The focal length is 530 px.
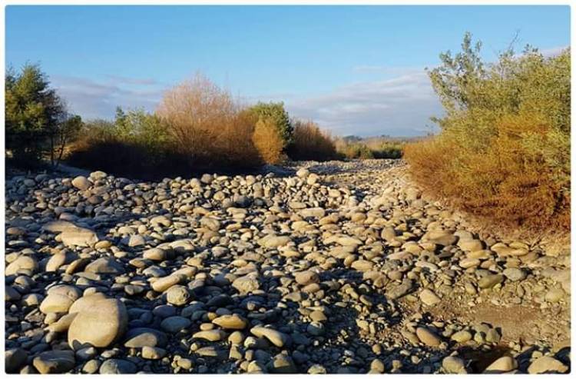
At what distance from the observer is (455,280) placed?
16.9 ft

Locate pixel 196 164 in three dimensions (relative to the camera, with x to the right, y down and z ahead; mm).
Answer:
(-2500, -670, 14375)

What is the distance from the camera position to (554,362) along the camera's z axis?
134 inches

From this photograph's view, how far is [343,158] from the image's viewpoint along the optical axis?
22891 millimetres

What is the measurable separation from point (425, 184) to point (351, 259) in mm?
2649

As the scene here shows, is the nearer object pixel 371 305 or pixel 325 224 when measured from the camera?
pixel 371 305

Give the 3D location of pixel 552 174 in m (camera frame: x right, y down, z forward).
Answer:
(2.67, -0.16, 5.33)

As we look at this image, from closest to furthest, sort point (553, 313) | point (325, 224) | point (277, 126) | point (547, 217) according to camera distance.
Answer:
point (553, 313) < point (547, 217) < point (325, 224) < point (277, 126)

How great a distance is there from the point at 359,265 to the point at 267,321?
5.42 ft

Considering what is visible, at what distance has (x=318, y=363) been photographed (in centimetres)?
374

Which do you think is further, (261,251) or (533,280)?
(261,251)

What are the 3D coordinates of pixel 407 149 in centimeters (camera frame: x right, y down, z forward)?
(204, -68, 903)

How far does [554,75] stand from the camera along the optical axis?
18.0ft

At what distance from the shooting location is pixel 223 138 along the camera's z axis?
47.5 feet

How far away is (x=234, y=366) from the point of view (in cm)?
353

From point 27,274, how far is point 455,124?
18.6 feet

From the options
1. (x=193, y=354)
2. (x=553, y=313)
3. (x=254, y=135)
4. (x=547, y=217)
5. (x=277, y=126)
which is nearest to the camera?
(x=193, y=354)

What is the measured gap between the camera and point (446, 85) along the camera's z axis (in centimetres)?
823

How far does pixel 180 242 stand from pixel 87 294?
207 cm

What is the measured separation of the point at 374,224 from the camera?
7172 millimetres

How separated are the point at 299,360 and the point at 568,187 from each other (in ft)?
11.1

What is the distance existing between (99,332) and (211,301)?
3.45 feet
